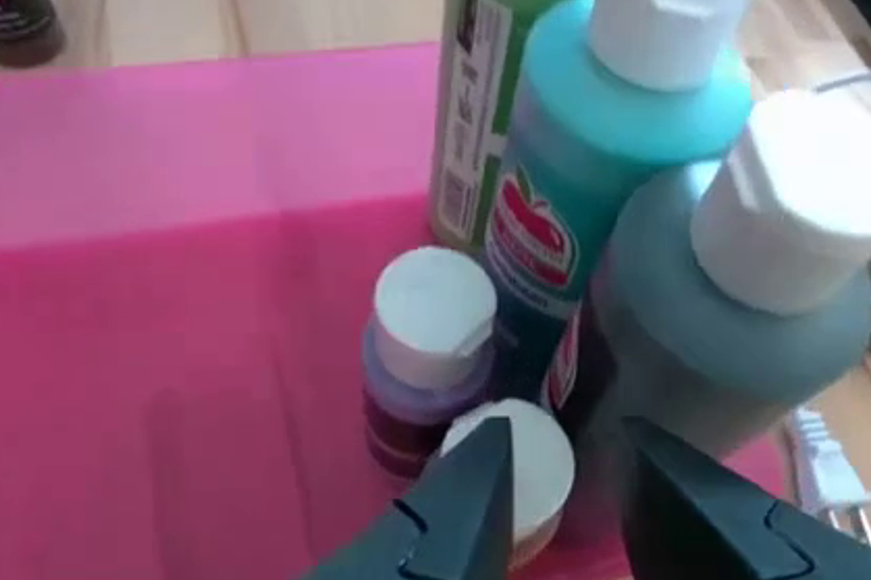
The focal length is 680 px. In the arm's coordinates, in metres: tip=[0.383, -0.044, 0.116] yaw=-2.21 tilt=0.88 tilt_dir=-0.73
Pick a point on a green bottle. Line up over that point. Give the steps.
Green bottle: at (497, 1)
Spot straight below the gripper: (553, 498)
Offset right in the image ≈ -0.015 m
Offset up in the image ≈ 0.115 m
Image right, in the arm's axes = (cos(yaw), sin(yaw)) = (cos(-2.21), sin(-2.21)) = (-0.597, -0.803)
Image up, in the arm's axes = (-sin(yaw), cos(yaw)) = (0.803, -0.597)
Move = offset right × image right + offset up × image up = -0.015 × (-0.597, -0.803) + 0.115 × (0.803, -0.597) = (0.101, -0.057) m
New position = tip + move = (0.383, -0.044) + (0.101, -0.057) = (0.484, -0.101) m
Distance to move = √(0.101² + (-0.057)²) = 0.116 m
Already lined up (within 0.02 m)? 0.116 ≥ 0.02, so no
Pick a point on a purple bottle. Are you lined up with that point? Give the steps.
Purple bottle: at (427, 352)
Spot straight below the gripper: (553, 498)
Offset right in the image ≈ -0.027 m
Offset up in the image ≈ 0.030 m
Image right, in the arm's axes = (cos(yaw), sin(yaw)) = (cos(-2.21), sin(-2.21)) = (-0.597, -0.803)
Image up, in the arm's axes = (-sin(yaw), cos(yaw)) = (0.803, -0.597)
Move = offset right × image right + offset up × image up = -0.027 × (-0.597, -0.803) + 0.030 × (0.803, -0.597) = (0.040, 0.004) m
New position = tip + move = (0.383, -0.044) + (0.040, 0.004) = (0.423, -0.040) m
Distance to move = √(0.040² + 0.004²) = 0.040 m
Lined up (within 0.02 m)? 0.040 ≥ 0.02, so no
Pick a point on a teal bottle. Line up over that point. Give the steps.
Teal bottle: at (635, 98)
Spot straight below the gripper: (553, 498)
Offset right in the image ≈ 0.010 m
Offset up in the image ≈ 0.065 m
Image right, in the arm's axes = (cos(yaw), sin(yaw)) = (cos(-2.21), sin(-2.21)) = (-0.597, -0.803)
Image up, in the arm's axes = (-sin(yaw), cos(yaw)) = (0.803, -0.597)
Move = offset right × image right + offset up × image up = 0.010 × (-0.597, -0.803) + 0.065 × (0.803, -0.597) = (0.046, -0.047) m
New position = tip + move = (0.383, -0.044) + (0.046, -0.047) = (0.429, -0.091) m
Distance to move = √(0.046² + (-0.047)²) = 0.066 m
Already lined up (within 0.02 m)? 0.066 ≥ 0.02, so no
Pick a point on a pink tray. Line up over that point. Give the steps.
Pink tray: at (132, 227)
Spot straight below the gripper: (553, 498)
Offset right in the image ≈ -0.145 m
Offset up in the image ≈ 0.124 m
Image right, in the arm's axes = (cos(yaw), sin(yaw)) = (cos(-2.21), sin(-2.21)) = (-0.597, -0.803)
Image up, in the arm's axes = (-sin(yaw), cos(yaw)) = (0.803, -0.597)
Move = offset right × image right + offset up × image up = -0.145 × (-0.597, -0.803) + 0.124 × (0.803, -0.597) = (0.186, 0.042) m
New position = tip + move = (0.383, -0.044) + (0.186, 0.042) = (0.569, -0.002) m
Distance to move = √(0.186² + 0.042²) = 0.191 m
Already lined up (within 0.02 m)? 0.191 ≥ 0.02, so no
